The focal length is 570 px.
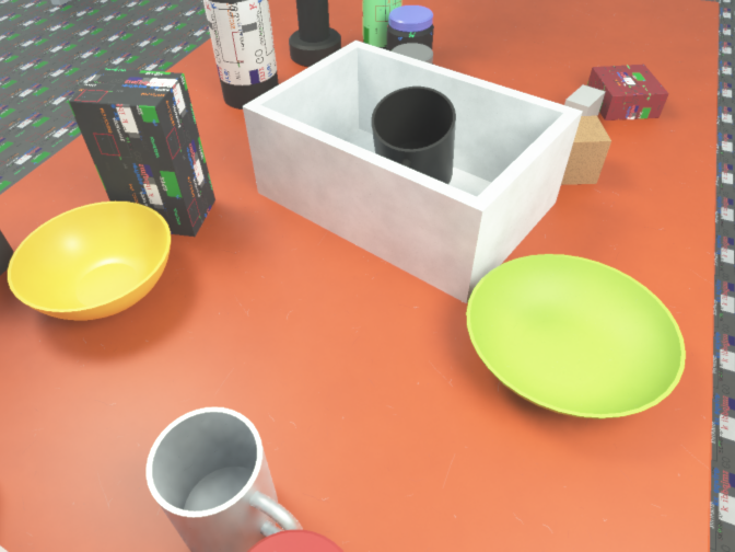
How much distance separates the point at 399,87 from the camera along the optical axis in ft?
2.339

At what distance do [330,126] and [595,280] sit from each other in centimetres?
38.2

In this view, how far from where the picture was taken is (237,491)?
0.441 m

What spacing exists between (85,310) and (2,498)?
0.166 metres

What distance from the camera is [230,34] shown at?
2.515 feet

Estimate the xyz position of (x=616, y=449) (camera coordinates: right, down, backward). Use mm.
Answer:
(200, 140, -472)

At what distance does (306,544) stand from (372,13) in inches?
30.94

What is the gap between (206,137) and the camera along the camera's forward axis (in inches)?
31.42

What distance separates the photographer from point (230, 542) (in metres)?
0.381

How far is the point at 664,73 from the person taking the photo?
90.0 centimetres

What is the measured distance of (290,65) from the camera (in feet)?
3.105

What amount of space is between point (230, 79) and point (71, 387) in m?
0.501

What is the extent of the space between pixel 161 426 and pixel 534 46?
2.776ft

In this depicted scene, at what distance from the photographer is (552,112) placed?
0.608 m

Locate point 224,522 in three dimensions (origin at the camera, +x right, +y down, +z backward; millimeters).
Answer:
(-92, 158, -358)

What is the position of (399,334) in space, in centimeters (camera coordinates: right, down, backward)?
(3.0, 5.7, -55.3)

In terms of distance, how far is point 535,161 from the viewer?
550 millimetres
